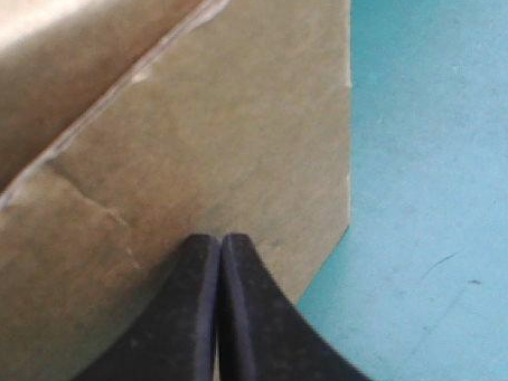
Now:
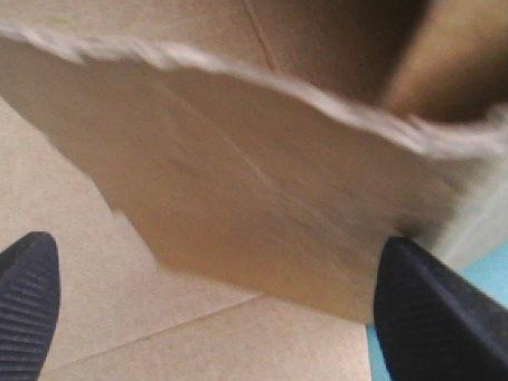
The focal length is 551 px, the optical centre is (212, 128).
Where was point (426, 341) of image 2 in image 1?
on the gripper
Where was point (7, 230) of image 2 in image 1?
out of view
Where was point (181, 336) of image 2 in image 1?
out of view
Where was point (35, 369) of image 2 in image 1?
on the gripper
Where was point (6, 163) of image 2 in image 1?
out of view
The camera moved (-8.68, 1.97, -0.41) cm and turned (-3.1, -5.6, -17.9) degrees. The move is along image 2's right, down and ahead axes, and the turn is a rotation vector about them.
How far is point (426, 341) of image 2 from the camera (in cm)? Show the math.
Match in image 1: it moves with the camera, so can't triangulate
Depth by eye: about 9.7 cm
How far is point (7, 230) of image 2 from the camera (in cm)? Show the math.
Match in image 1: out of view, so can't triangulate
Depth by eye: about 26.9 cm
